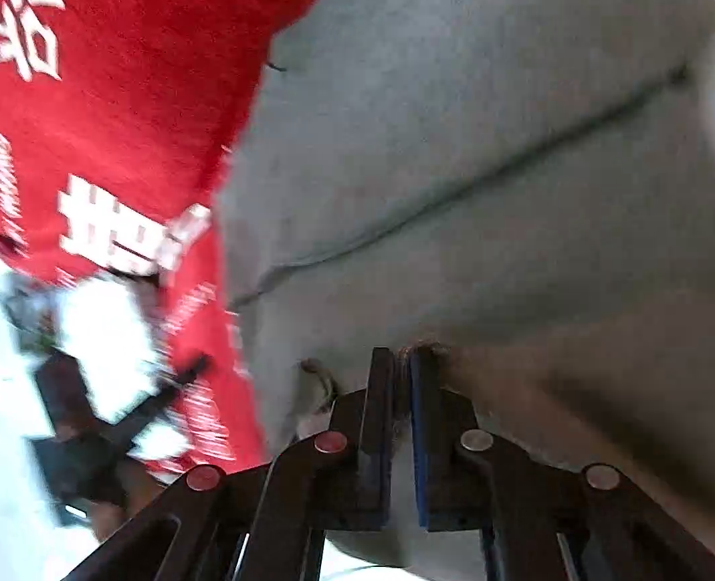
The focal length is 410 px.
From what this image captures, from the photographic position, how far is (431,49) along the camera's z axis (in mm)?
192

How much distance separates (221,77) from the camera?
1.158 feet

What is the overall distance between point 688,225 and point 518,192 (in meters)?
0.072

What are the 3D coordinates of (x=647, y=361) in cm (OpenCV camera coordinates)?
(9.9, 2.7, 11.6)

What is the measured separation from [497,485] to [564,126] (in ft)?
0.438

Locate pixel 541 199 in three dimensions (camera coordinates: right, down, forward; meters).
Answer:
(0.073, -0.035, 0.149)

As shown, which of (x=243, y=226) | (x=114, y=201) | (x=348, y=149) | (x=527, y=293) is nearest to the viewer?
(x=527, y=293)

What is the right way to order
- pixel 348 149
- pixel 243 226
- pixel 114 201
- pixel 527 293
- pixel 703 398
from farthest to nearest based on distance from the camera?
pixel 114 201
pixel 243 226
pixel 348 149
pixel 527 293
pixel 703 398

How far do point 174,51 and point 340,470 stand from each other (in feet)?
1.265

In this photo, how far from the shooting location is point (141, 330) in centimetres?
82.4

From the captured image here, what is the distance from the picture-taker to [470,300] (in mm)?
173

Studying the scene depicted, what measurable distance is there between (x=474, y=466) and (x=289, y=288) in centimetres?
23.3

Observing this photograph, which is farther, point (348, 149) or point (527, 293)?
point (348, 149)

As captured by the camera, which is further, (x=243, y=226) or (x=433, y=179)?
(x=243, y=226)

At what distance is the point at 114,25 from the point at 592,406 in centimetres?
44.8

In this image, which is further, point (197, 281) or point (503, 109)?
point (197, 281)

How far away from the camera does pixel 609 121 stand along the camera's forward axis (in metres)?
0.124

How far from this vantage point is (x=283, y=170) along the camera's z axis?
31.0 cm

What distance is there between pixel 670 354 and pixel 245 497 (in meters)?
0.134

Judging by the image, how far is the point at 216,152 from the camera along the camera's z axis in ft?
1.498

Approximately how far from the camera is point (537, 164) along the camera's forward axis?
150 millimetres

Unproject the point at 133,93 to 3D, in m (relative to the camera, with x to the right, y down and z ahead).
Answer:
(-0.247, -0.201, 0.359)

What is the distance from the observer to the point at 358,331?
0.752 ft
